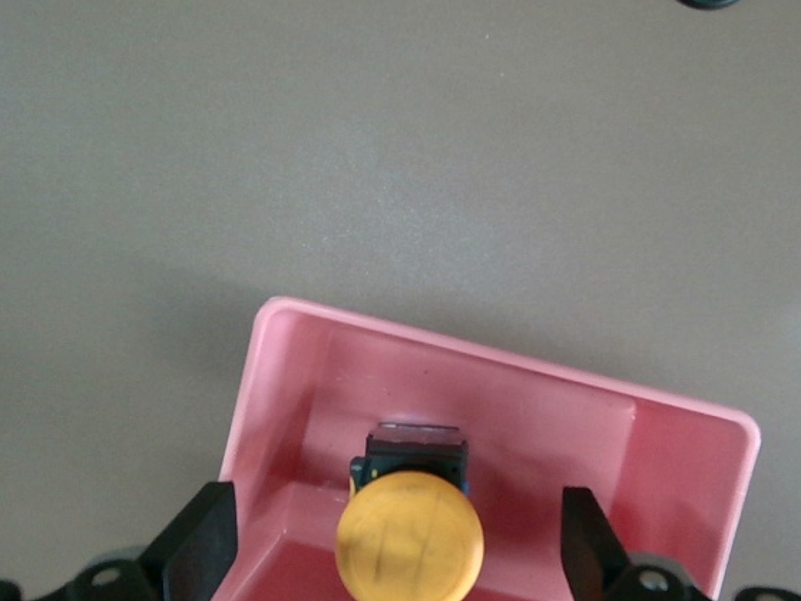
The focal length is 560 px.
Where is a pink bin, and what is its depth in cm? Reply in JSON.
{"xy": [664, 459], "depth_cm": 19.5}
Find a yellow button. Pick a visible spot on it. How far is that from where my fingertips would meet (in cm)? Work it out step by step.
Where the fingertips would meet: pixel (404, 499), depth ≈ 16.4 cm
Yellow button: pixel (410, 540), depth ≈ 14.0 cm
Ahead = object depth − fingertip depth = 14.0 − 16.4 = -2.4 cm
Right of the fingertips ≈ 0.3 cm
Down from the fingertips ≈ 0.2 cm
Total distance = √(ahead² + right² + down²) = √((-2.4)² + 0.3² + 0.2²) = 2.4 cm
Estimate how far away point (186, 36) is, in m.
0.22
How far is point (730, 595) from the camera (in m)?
0.23
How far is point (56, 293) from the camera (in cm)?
22.0
